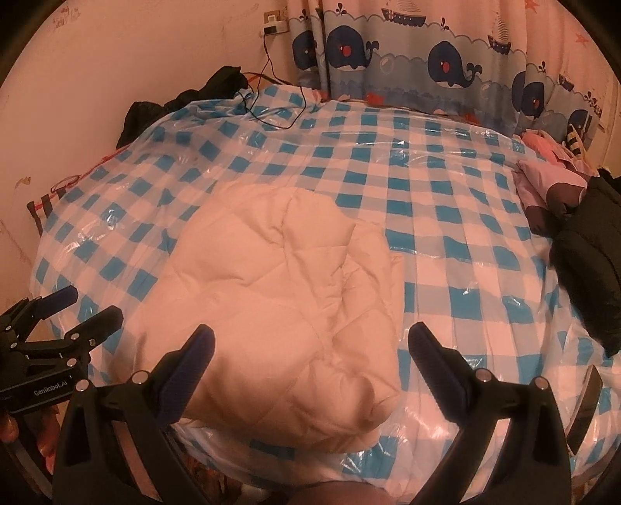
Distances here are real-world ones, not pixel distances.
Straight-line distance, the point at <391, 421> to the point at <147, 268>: 47 centimetres.
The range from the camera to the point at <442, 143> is 62 centimetres.
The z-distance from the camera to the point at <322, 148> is 67 centimetres.
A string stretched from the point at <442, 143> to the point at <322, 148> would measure 39 centimetres.
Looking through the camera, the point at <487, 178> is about 52 centimetres away.
